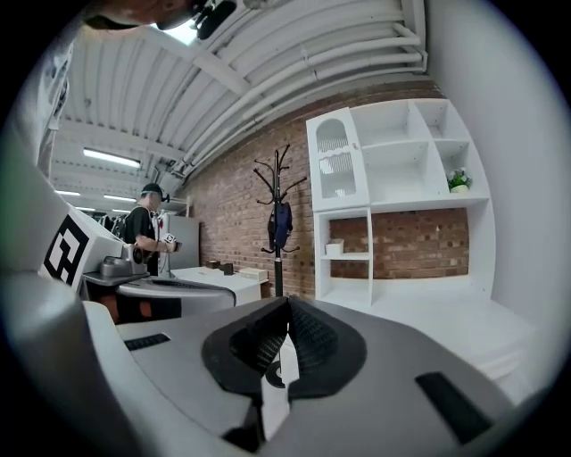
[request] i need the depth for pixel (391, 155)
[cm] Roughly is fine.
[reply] I'd say 65cm.
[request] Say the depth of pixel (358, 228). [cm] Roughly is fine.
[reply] Pixel (358, 228) sits about 92cm away.
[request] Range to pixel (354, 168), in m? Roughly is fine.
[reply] 0.65m or so.
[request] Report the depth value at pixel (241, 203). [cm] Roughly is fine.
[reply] Looks like 161cm.
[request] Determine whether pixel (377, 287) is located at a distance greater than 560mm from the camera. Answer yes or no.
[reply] Yes
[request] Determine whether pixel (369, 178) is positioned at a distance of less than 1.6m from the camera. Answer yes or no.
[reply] Yes
